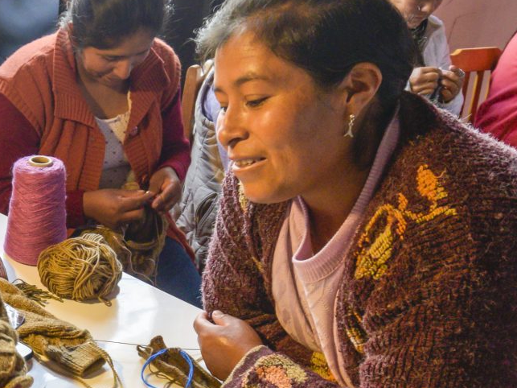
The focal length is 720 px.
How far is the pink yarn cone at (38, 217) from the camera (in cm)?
135.1
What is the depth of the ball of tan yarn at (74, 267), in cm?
130.4
